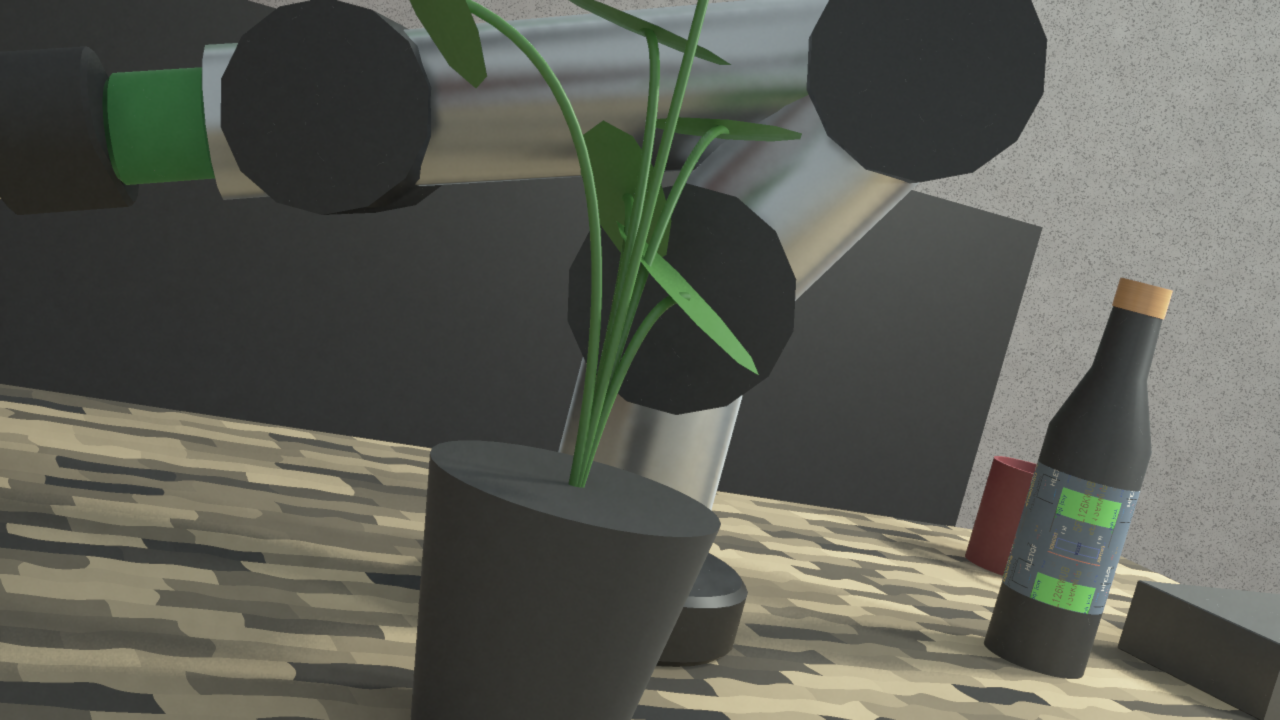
Input: Quick one: the spot at <1001, 565> nearer the lens than the bottle at <1082, 499>?
A) No
B) Yes
Output: A) No
Input: How long would a straight line from the spot at <973, 236> to the spot at <499, 117> be?
A) 429 mm
B) 841 mm
Output: B) 841 mm
Input: What's the straight distance from the spot at <761, 237> over to the bottle at <1082, 499>?
A) 1293 mm
B) 299 mm
C) 621 mm
D) 144 mm
Output: B) 299 mm
Input: Is the spot at <1045, 515> more than 400 mm from where the picture was taken?
A) No
B) Yes
Output: B) Yes
Input: Quick one: depth of the spot at <499, 117>?
A) 1154 mm
B) 732 mm
Output: B) 732 mm
Input: Looking at this photo, what's the depth of the spot at <973, 236>?
A) 521 mm
B) 1474 mm
C) 877 mm
Output: B) 1474 mm
